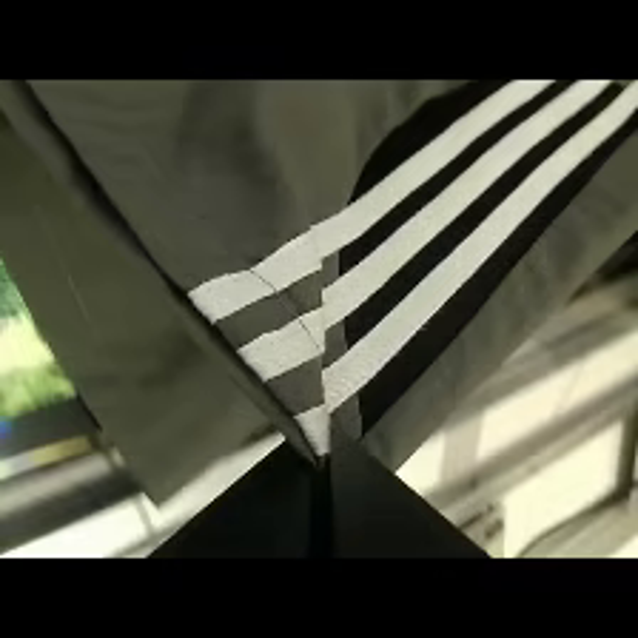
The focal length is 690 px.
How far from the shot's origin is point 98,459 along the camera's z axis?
1.002 feet

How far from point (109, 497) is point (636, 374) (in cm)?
41.1

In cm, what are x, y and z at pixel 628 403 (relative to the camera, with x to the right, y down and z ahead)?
(25.8, 5.7, 53.5)

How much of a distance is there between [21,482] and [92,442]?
1.29 inches

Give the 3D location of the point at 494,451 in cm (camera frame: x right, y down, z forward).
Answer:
(13.3, 8.2, 46.3)

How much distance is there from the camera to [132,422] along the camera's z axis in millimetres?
307

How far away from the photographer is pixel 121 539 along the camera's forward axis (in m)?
0.324

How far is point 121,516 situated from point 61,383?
7.6 cm

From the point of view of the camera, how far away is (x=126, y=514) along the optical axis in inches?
12.65

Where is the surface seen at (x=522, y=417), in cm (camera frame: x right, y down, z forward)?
(15.5, 6.0, 47.1)

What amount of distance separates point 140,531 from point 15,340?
11.5 centimetres

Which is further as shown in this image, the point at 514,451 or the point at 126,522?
the point at 514,451

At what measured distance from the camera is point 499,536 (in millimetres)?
487

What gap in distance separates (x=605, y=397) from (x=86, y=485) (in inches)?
15.33

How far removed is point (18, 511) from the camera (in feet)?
0.958

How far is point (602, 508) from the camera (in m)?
0.559

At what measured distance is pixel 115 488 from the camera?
314 mm

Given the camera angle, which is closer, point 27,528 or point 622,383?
point 27,528

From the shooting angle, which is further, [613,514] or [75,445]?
[613,514]

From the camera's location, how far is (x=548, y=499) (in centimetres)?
50.9
